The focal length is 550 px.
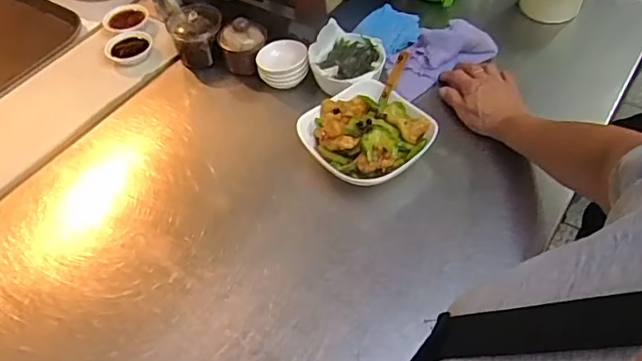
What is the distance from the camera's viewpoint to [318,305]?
0.600 m

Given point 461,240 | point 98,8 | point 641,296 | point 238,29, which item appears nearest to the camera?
point 641,296

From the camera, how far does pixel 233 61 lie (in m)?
0.823

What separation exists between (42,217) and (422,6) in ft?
2.169

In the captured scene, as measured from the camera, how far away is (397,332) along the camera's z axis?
572mm

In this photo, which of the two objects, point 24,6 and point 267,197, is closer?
point 267,197

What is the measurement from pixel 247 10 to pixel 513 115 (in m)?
0.413

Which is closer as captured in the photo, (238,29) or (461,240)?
(461,240)

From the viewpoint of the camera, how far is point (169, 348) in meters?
0.574

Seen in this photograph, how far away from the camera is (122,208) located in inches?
27.42

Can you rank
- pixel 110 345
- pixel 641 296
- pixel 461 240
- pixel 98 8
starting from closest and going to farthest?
pixel 641 296 < pixel 110 345 < pixel 461 240 < pixel 98 8

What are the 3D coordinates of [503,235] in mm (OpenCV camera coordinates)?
(213, 64, 640)

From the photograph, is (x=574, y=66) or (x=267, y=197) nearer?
(x=267, y=197)

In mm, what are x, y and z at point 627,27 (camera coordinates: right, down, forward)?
(498, -249, 891)

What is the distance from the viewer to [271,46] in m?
0.804

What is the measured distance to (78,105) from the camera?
2.653 feet

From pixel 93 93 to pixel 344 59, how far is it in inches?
14.99

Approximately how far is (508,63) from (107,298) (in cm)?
64.3

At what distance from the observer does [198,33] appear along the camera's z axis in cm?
84.1

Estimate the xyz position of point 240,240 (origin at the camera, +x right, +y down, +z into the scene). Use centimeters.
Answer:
(-9.6, 7.1, 65.4)

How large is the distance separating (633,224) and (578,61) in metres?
0.648

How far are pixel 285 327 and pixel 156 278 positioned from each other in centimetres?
16.3

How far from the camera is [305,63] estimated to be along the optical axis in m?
0.781
